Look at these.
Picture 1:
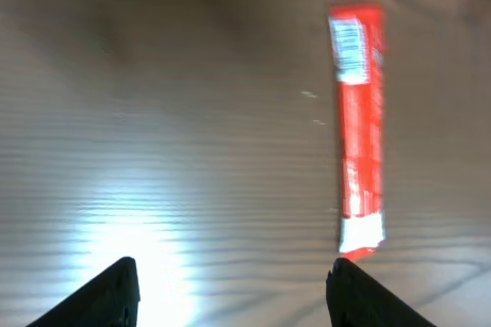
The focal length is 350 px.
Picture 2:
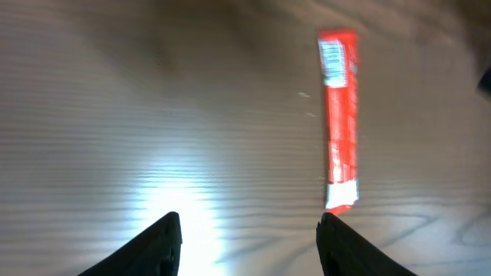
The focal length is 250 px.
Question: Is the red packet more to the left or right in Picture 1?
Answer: right

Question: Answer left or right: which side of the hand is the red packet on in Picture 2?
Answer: right

